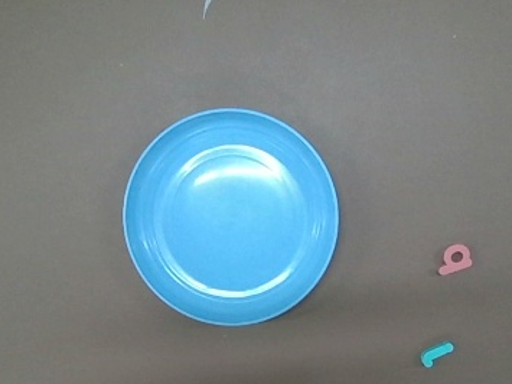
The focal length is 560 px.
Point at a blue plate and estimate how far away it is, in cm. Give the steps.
Pixel: (230, 214)
Edge pixels: (155, 140), (308, 293)
Apparent size = √((308 − 155)² + (293 − 140)²) = 216 px
Real size ≈ 19.8 cm
Depth = focal length × real size ÷ apparent size = 560 × 19.8 ÷ 216 = 51.3 cm
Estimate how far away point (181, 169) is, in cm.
52.4
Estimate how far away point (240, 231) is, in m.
0.53
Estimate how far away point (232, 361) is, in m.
0.56
